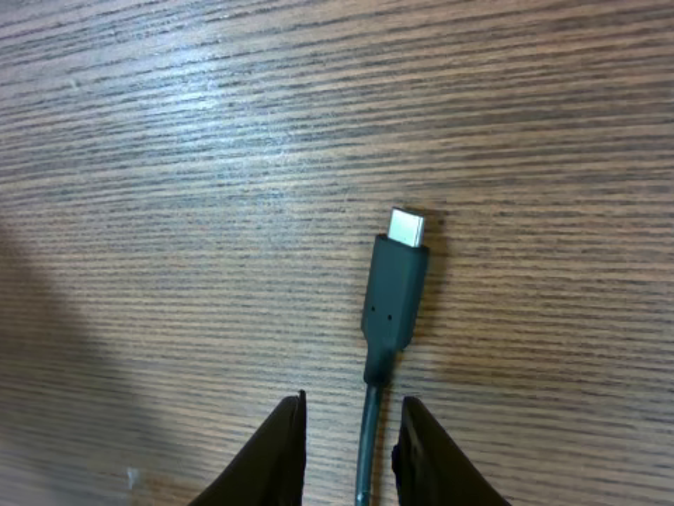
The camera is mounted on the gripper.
| pixel 426,339 camera distance (mm) | 105 |
| depth order pixel 41,391 vs pixel 302,139 - farther | pixel 41,391 |
| depth to pixel 270,69 (mm) | 101 |
| distance camera to pixel 299,435 (mm) | 86 |
| Euclidean distance pixel 426,339 to pixel 555,217 (mm) | 39 |
| range pixel 41,391 to pixel 302,139 (mm) | 130 |
| true distance pixel 622,132 to pixel 299,435 (mm) | 82 |
